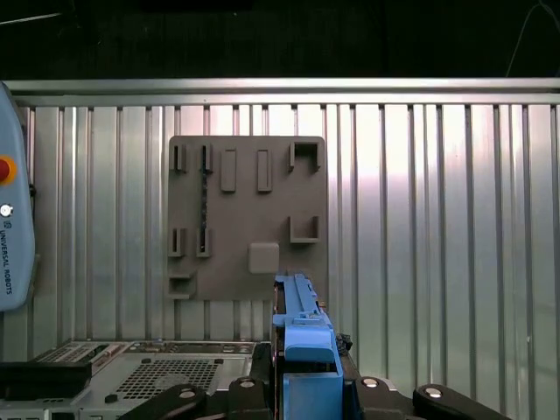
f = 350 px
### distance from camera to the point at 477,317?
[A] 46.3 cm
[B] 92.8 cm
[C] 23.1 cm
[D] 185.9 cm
[A] 46.3 cm

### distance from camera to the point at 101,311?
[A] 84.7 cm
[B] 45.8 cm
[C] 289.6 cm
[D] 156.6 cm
[B] 45.8 cm

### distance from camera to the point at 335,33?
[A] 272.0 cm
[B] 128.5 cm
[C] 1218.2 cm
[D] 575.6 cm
[B] 128.5 cm

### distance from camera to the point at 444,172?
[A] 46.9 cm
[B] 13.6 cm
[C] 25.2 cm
[A] 46.9 cm

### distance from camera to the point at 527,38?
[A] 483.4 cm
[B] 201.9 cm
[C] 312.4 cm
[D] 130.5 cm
[D] 130.5 cm

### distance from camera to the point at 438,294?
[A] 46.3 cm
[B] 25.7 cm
[A] 46.3 cm

